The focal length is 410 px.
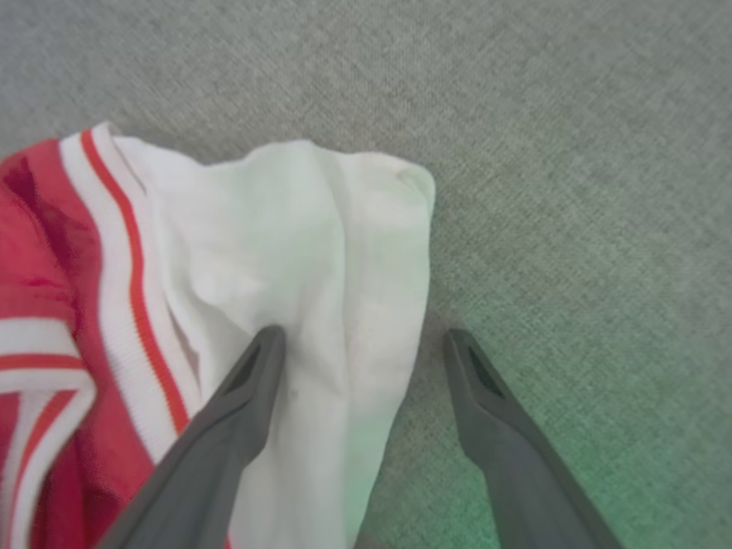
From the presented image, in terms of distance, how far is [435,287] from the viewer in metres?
0.099

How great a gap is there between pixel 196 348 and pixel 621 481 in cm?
10.0

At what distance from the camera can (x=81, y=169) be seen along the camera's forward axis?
9.8cm

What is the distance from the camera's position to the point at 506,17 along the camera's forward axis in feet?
0.349

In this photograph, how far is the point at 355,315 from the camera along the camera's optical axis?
0.308 feet

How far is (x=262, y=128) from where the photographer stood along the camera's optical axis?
10.7 centimetres

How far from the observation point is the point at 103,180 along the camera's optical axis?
98 mm

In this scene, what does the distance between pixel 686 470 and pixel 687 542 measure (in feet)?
0.052

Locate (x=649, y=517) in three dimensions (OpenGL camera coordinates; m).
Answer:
(0.063, -0.054, -0.091)

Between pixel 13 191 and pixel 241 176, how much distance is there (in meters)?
0.059

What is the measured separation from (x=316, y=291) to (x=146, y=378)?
44 millimetres

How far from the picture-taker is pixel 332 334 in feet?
0.305

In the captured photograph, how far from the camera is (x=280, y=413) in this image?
0.310 ft

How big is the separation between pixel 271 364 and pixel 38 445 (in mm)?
49

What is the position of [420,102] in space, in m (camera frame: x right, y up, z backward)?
(0.014, 0.044, -0.105)

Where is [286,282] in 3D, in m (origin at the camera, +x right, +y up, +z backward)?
(-0.018, -0.002, -0.095)

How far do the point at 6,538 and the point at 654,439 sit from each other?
0.452 feet

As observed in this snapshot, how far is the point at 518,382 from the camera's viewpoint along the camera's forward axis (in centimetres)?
9.6
